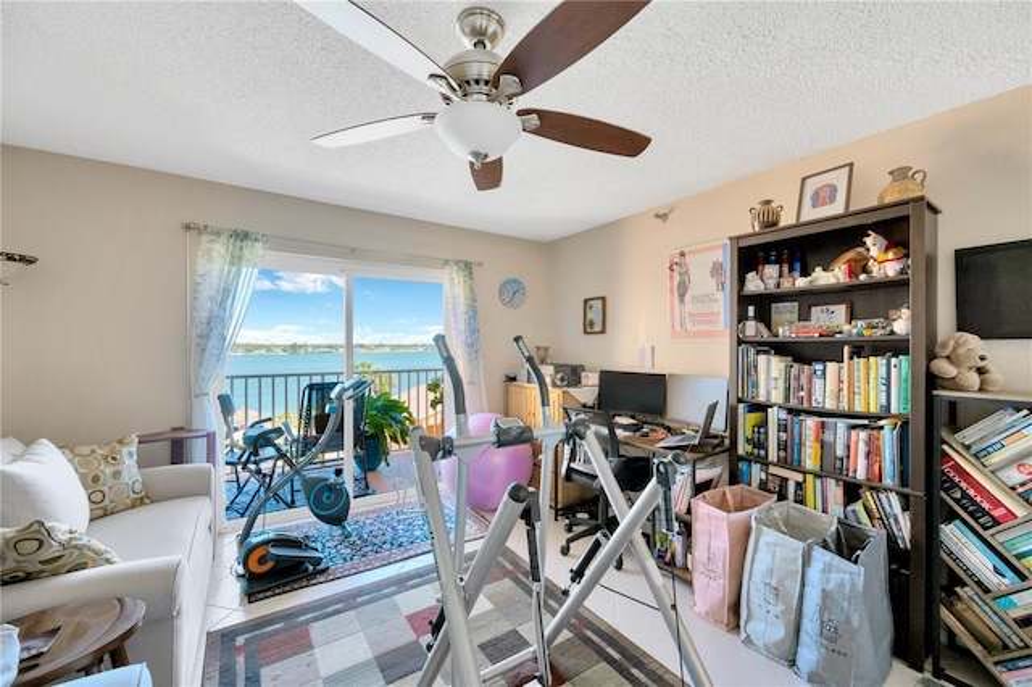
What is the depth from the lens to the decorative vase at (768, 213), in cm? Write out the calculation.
Edges: (748, 210), (782, 210)
True size across the line of sight ≈ 18.3 cm
Size in the image = 782 - 748 = 34 px
Focal length ≈ 410 px
Distance = focal length × true size / size in the image = 410 × 18.3 / 34 = 220.7 cm
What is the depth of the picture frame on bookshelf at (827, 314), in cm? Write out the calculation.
Edges: (808, 316), (850, 312)
True size across the line of sight ≈ 22.5 cm
Size in the image = √((850 - 808)² + (316 - 312)²) = 42 px
Distance = focal length × true size / size in the image = 410 × 22.5 / 42 = 219.6 cm
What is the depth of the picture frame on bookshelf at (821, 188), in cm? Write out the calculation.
Edges: (852, 162), (797, 221)
True size across the line of sight ≈ 43.2 cm
Size in the image = √((852 - 797)² + (221 - 162)²) = 81 px
Distance = focal length × true size / size in the image = 410 × 43.2 / 81 = 218.7 cm
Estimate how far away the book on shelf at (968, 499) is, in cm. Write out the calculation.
Edges: (941, 472), (998, 526)
True size across the line of sight ≈ 30.9 cm
Size in the image = √((998 - 941)² + (526 - 472)²) = 79 px
Distance = focal length × true size / size in the image = 410 × 30.9 / 79 = 160.4 cm
